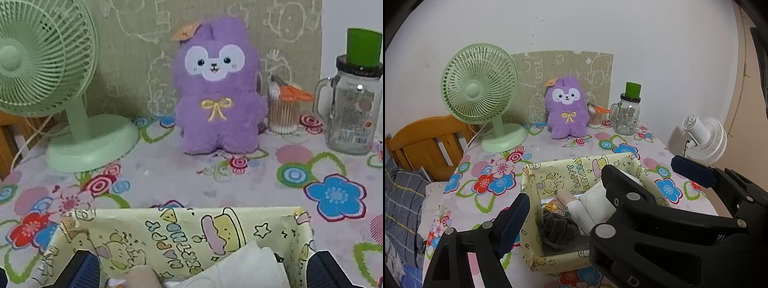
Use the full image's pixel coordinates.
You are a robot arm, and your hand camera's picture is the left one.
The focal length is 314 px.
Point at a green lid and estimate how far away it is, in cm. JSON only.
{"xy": [364, 47], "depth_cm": 35.3}
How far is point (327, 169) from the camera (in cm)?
41.8
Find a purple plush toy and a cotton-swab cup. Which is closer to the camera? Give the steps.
Purple plush toy: pixel (218, 93), depth ≈ 43.9 cm
Cotton-swab cup: pixel (283, 111), depth ≈ 48.5 cm
Comparison: 43.9 < 48.5
Closer to the camera: purple plush toy
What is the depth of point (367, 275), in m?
0.272
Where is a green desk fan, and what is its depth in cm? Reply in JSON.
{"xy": [26, 62], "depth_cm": 32.5}
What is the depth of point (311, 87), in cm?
53.5
